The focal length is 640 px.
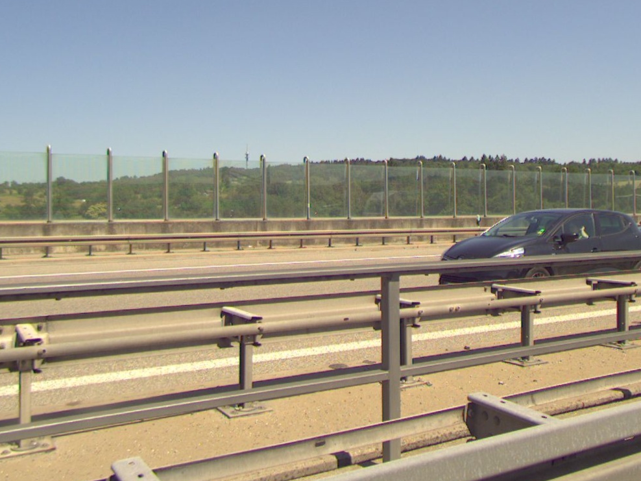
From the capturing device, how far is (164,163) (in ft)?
77.3

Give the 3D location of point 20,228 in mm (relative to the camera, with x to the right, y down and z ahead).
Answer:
(-9853, -384, 21023)

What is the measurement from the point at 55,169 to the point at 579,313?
1832 centimetres

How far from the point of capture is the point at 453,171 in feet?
100

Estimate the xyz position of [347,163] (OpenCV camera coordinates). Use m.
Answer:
(1.15, -3.22, 27.41)

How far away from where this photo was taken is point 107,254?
68.1 ft

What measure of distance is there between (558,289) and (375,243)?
802 inches

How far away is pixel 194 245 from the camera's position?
2351 centimetres

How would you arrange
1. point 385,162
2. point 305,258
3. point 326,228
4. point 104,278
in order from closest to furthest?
point 104,278
point 305,258
point 326,228
point 385,162

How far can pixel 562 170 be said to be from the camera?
34.5 metres

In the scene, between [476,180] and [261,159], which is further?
[476,180]

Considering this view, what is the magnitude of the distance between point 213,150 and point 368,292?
49.5ft

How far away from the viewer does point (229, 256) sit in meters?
20.0

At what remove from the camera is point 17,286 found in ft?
40.2

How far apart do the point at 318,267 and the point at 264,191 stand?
1001 centimetres

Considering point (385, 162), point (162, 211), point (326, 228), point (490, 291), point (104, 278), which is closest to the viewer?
point (490, 291)

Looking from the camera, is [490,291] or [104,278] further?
[104,278]

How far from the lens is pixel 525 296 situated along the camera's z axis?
555 cm

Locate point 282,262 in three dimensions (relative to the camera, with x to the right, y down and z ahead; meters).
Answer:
(-1.02, 0.56, 17.25)

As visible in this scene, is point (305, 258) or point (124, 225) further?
point (124, 225)

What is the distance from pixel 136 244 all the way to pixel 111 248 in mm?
1215

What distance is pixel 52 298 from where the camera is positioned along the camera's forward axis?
34.8 feet

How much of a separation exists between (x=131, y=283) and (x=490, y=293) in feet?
28.3
